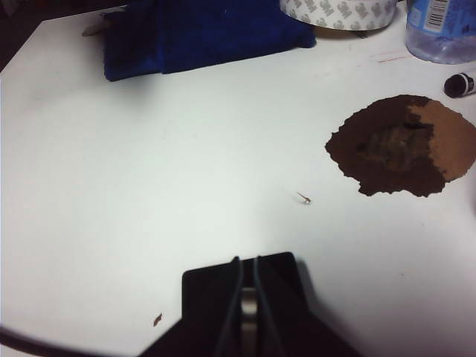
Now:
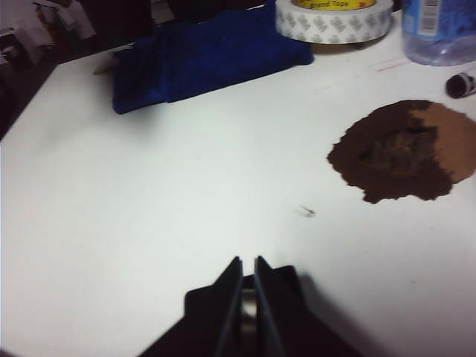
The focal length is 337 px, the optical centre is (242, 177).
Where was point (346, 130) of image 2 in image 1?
[346, 120]
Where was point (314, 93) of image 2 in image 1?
[314, 78]
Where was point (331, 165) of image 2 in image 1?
[329, 154]
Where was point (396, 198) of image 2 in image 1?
[390, 192]
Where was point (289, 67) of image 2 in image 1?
[290, 49]
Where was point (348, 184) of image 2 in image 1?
[344, 175]
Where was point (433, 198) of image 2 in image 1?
[426, 195]
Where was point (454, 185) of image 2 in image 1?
[446, 184]
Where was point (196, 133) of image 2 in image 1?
[192, 109]
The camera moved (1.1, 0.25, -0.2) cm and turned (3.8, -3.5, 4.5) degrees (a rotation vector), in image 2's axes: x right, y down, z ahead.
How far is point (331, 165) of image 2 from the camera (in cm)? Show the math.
In image 1: (329, 154)
Lens distortion: small
Corrected for the turn = (329, 154) rotated by (-3.8, 3.5, -4.5) degrees = (350, 168)
Shift in x = 350 − 331 = 19 px
Pixels from centre = 350 − 242 = 108 px
Depth = (focal length × move right − pixels from centre × move ahead) ÷ shift = (337 × 1.1 − 108 × (-0.2)) ÷ 19 = (370.7 − (-21.6)) ÷ 19 = 392.3 ÷ 19 = 20.6 cm
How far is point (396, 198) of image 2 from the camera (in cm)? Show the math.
In image 1: (390, 192)
Lens distortion: small
Corrected for the turn = (390, 192) rotated by (-3.8, 3.5, -4.5) degrees = (418, 202)
Shift in x = 418 − 396 = 22 px
Pixels from centre = 418 − 242 = 176 px
Depth = (focal length × move right − pixels from centre × move ahead) ÷ shift = (337 × 1.1 − 176 × (-0.2)) ÷ 22 = (370.7 − (-35.2)) ÷ 22 = 405.9 ÷ 22 = 18.4 cm
